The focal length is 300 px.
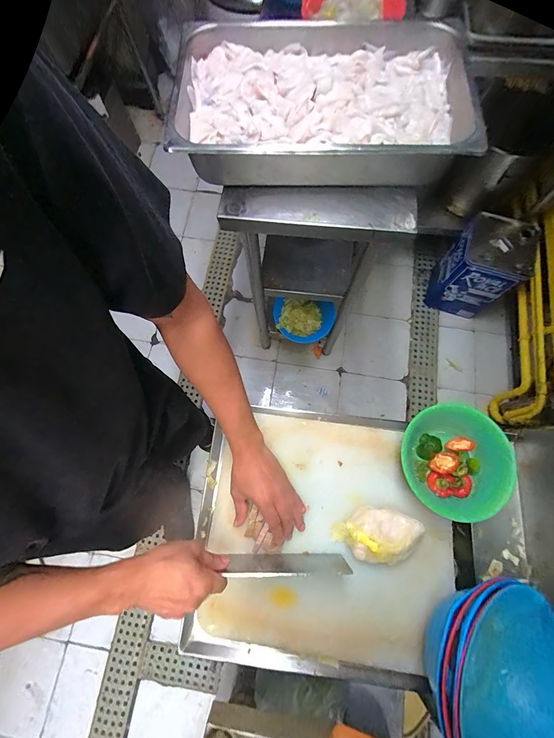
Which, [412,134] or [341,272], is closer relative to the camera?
[412,134]

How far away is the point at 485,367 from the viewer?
4.183 feet

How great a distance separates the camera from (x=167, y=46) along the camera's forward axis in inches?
60.22

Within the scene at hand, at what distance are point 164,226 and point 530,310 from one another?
1.355 meters

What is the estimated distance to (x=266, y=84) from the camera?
574 millimetres

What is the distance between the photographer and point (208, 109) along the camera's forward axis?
560 millimetres

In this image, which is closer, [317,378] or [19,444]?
[19,444]

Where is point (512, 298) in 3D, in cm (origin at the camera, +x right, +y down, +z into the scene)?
(93.5, -28.0, 119.3)

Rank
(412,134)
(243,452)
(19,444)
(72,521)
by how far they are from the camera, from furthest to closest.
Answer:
(412,134) → (243,452) → (72,521) → (19,444)

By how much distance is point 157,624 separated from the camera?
111.4 centimetres

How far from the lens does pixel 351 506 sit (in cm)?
49.0

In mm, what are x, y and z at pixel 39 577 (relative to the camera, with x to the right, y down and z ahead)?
(-243, 213, 308)

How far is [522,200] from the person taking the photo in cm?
112.9

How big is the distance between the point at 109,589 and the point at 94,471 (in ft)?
0.442

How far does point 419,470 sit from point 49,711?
5.075 ft

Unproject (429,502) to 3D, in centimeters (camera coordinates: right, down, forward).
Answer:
(23.2, 20.3, 45.8)

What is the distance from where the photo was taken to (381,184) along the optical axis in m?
0.550

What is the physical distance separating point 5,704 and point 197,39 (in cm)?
199.4

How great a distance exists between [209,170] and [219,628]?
0.758m

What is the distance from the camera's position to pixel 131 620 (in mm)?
1107

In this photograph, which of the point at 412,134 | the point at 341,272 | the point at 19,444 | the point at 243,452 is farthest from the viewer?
the point at 341,272

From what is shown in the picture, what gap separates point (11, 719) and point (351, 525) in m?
1.502
